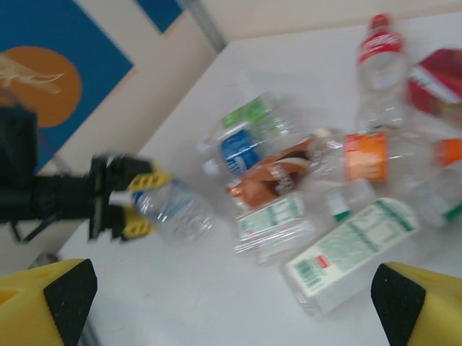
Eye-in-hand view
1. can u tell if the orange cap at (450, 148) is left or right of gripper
Right
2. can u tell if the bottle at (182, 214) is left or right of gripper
Left
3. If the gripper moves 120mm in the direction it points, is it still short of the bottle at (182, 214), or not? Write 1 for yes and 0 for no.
1
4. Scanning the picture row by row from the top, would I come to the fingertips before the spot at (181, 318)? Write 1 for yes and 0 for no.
1
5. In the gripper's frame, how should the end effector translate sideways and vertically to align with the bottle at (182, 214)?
6cm to the left, 14cm down
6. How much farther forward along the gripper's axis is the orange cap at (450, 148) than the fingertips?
Approx. 20cm
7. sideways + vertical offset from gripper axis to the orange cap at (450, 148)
22cm to the right, 3cm down
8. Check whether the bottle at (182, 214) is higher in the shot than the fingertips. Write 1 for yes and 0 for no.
1
